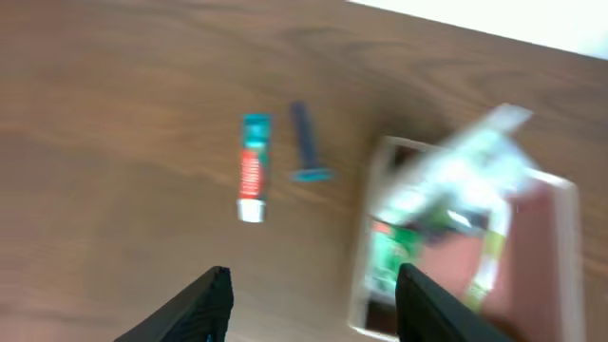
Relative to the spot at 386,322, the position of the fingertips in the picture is higher.
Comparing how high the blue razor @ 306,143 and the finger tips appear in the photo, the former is higher.
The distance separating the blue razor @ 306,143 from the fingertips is 326 millimetres.
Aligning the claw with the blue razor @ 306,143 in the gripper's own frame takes 1 millimetre left and 76 millimetres down.
